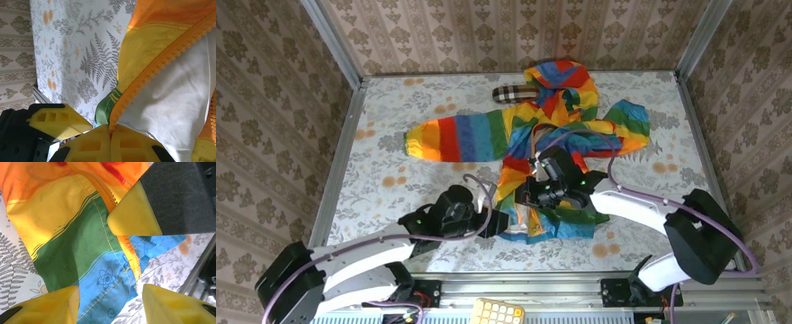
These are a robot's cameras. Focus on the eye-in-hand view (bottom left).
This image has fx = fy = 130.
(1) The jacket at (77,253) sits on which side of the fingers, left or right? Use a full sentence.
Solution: In the photo, the jacket at (77,253) is found to the left of the gripper.
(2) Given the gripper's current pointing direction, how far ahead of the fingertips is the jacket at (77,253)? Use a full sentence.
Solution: The gripper's remaining advance to be level with the jacket at (77,253) is 1 in.
